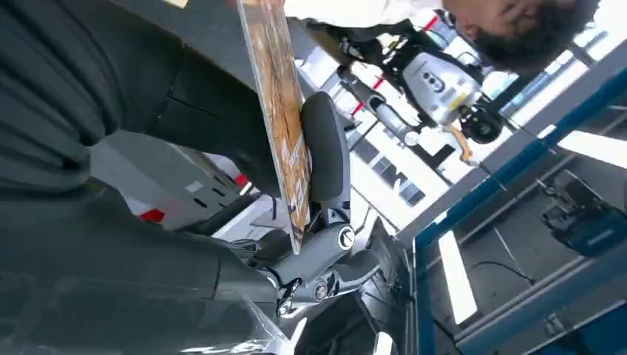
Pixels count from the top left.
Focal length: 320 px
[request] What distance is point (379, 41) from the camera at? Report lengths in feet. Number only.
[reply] 5.6
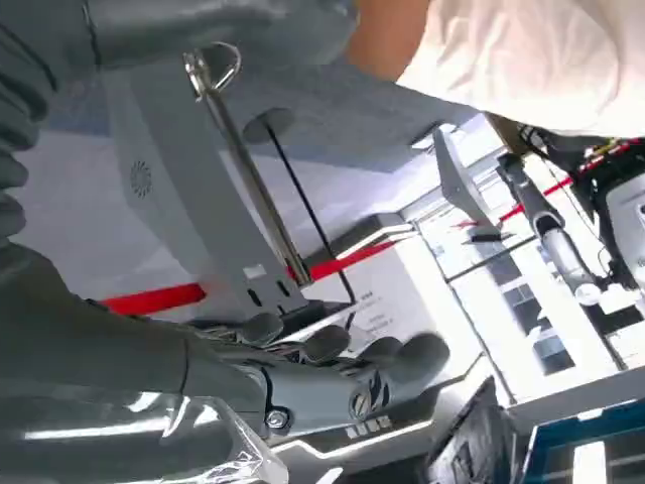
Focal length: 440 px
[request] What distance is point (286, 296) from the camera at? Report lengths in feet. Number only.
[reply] 3.4
